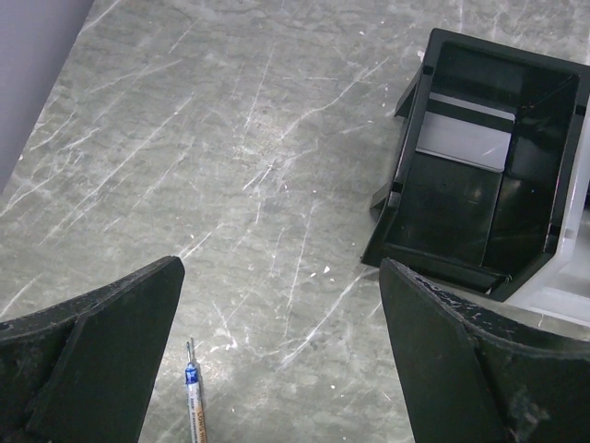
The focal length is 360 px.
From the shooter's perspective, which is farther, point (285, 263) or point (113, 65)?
point (113, 65)

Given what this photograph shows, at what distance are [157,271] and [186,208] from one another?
21.7cm

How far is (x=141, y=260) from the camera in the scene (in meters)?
0.33

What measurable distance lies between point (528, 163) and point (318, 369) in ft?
0.81

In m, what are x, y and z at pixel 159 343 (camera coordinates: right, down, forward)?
(-0.048, 0.043, 0.128)

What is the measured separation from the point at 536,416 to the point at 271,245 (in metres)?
0.28

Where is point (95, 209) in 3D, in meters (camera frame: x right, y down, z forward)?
(-0.187, -0.014, 0.337)

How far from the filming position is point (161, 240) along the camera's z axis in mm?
333

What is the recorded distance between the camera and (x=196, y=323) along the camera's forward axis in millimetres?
324

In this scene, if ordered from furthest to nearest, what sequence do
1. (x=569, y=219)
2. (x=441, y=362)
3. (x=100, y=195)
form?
(x=100, y=195), (x=569, y=219), (x=441, y=362)

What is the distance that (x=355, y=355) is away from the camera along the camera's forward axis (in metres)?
0.32

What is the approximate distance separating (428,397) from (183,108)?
32.3 centimetres

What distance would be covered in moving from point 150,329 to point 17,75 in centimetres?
34.0

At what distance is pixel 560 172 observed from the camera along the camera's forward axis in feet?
0.82

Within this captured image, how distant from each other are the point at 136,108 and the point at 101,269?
156 mm

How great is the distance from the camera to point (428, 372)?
0.10 m

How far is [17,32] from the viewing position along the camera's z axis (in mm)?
314

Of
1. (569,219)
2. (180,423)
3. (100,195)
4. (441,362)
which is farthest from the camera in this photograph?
(100,195)

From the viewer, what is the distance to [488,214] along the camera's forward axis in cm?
32.5

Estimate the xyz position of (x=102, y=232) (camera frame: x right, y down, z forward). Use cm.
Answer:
(-17.9, 0.8, 33.5)

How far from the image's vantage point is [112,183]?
0.34 m

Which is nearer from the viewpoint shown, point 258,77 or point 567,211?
point 567,211
